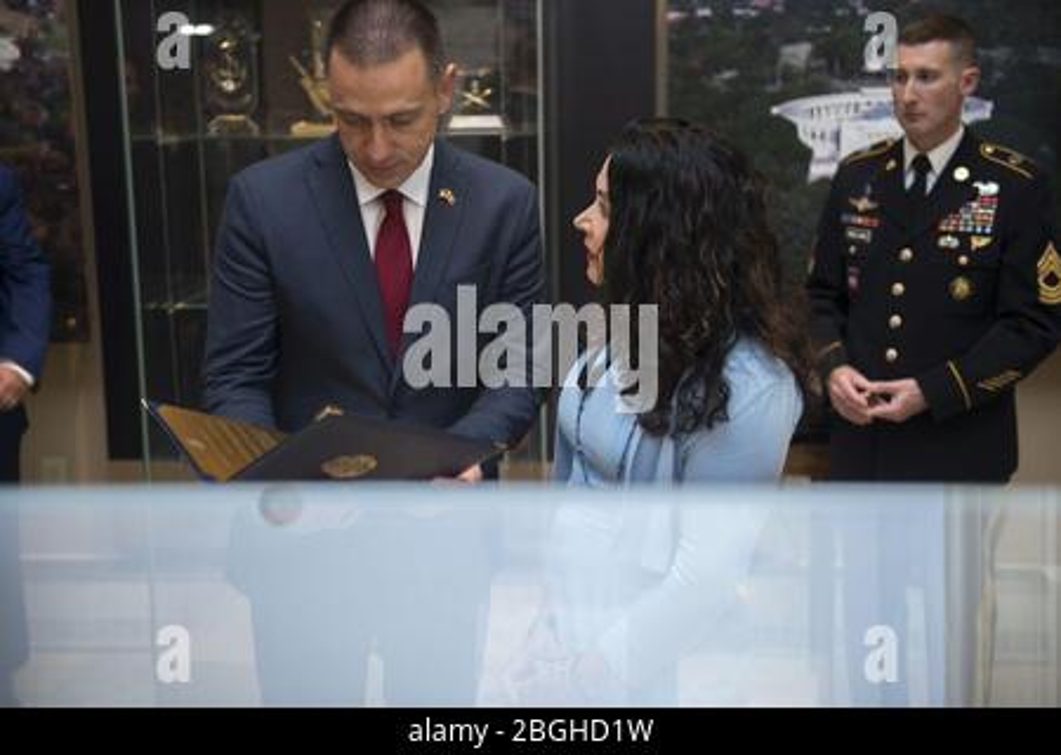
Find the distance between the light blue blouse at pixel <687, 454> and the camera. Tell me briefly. It's roughly 2.46 metres from the lens.
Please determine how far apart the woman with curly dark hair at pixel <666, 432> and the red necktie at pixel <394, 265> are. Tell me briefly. Somewhere around 0.64 metres.
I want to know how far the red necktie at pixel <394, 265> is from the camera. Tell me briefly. About 2.95 metres from the camera.
